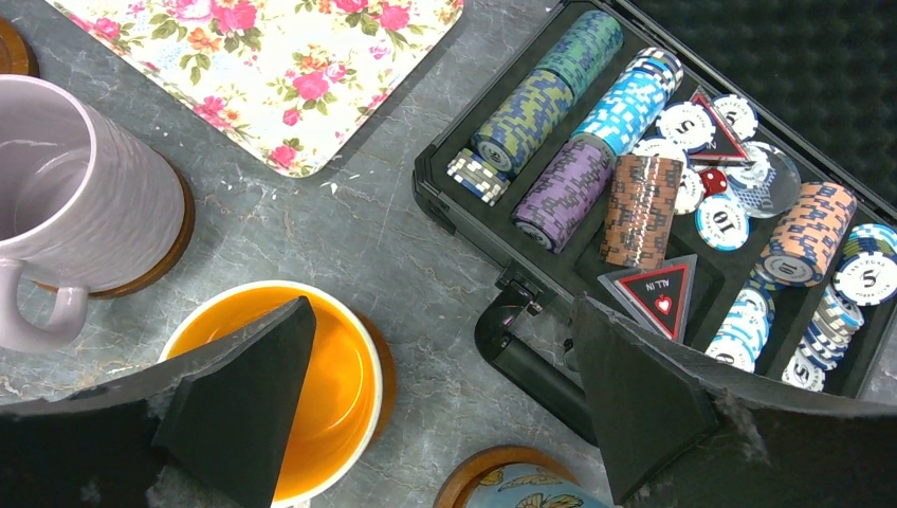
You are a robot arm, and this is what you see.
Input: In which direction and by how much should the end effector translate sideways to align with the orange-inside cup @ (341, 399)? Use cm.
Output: Around 6.5 centimeters left.
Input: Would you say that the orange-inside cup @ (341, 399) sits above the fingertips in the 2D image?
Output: No.
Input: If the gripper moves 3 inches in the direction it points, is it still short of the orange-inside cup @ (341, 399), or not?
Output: no
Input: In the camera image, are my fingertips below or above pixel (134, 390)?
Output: In the camera image, the fingertips are above pixel (134, 390).
